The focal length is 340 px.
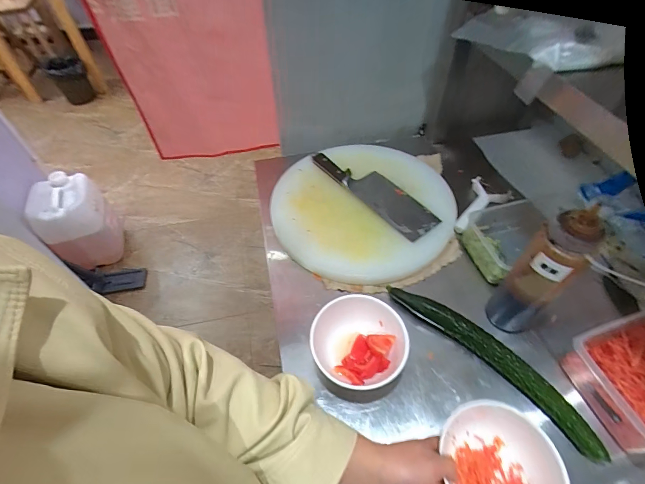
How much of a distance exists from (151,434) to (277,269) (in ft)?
1.385

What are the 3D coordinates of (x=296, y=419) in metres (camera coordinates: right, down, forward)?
(-0.026, 0.174, 0.335)

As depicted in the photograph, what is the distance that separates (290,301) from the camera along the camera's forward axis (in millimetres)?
601

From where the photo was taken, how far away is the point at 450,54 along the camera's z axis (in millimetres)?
681

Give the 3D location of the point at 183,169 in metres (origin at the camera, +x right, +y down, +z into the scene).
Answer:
(-0.872, -0.452, 2.141)

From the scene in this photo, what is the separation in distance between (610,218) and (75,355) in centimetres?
86.6

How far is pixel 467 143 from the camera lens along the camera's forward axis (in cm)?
87.3

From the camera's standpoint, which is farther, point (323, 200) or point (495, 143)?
point (495, 143)

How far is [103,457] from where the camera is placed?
0.178 m

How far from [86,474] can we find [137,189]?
2.160 m

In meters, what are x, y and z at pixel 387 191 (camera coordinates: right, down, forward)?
(0.131, -0.103, 0.691)

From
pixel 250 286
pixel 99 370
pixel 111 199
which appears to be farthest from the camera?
pixel 111 199

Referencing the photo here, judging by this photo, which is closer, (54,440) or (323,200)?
(54,440)

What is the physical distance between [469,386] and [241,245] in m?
1.322

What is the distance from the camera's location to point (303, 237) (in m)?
0.663

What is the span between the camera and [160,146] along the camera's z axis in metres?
0.955

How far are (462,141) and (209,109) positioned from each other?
700 millimetres

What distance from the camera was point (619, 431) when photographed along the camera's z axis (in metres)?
0.450

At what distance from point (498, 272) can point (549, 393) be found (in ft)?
0.650

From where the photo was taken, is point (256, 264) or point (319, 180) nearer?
point (319, 180)

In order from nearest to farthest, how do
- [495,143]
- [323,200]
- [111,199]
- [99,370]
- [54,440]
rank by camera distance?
1. [54,440]
2. [99,370]
3. [323,200]
4. [495,143]
5. [111,199]

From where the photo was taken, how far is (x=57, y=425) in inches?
6.47

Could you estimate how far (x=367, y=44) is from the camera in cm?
63.0
